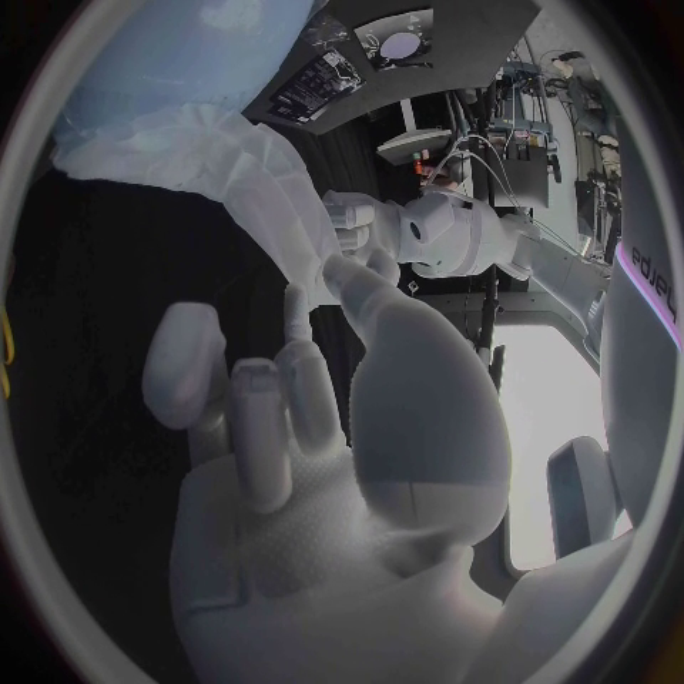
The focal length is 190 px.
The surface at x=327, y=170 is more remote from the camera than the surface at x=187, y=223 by 27.0 in.
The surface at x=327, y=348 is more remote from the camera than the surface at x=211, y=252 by 25.1 in.
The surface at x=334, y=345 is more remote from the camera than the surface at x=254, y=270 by 21.2 in.
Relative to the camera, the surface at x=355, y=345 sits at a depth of 61.6 in.
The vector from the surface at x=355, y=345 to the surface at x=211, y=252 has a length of 47.5 in.
